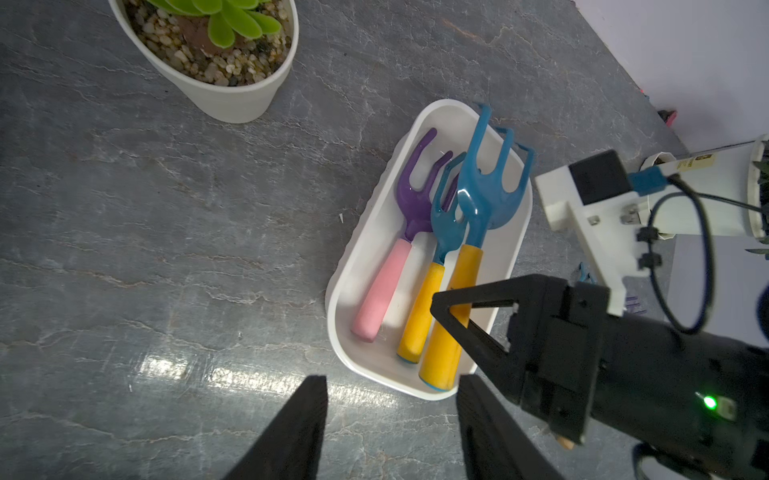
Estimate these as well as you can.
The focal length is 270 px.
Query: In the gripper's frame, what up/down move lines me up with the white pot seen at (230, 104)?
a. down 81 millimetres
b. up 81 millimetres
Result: b
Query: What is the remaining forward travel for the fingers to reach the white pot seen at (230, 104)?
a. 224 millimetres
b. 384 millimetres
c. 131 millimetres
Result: c
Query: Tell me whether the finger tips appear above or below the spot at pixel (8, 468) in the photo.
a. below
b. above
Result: b
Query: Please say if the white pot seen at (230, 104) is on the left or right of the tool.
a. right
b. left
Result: b
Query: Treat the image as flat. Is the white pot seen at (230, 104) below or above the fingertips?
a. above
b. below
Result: a
